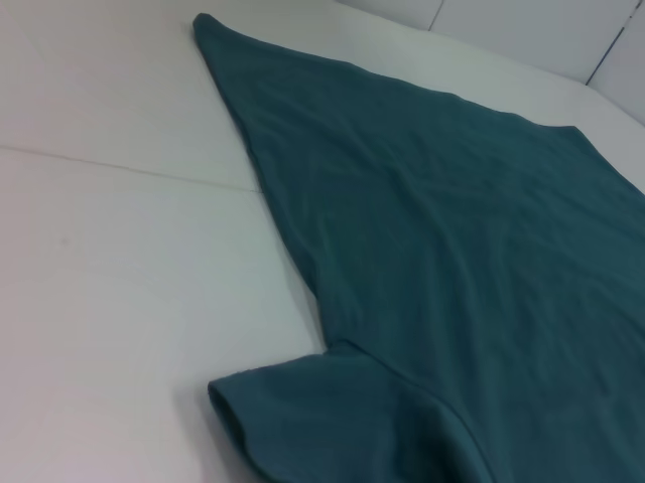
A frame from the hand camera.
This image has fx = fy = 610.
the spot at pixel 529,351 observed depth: 35.9 centimetres.
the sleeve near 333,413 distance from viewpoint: 26.7 centimetres.
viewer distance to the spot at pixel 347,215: 40.6 centimetres.
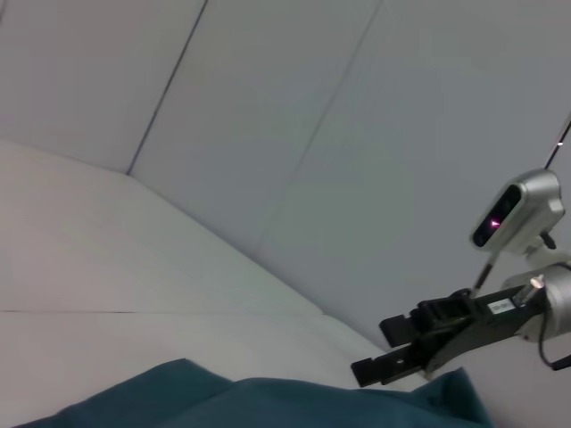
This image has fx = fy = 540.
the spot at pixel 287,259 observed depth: 100.1 centimetres.
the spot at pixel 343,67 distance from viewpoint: 100.1 centimetres.
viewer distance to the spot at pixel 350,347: 81.0 centimetres.
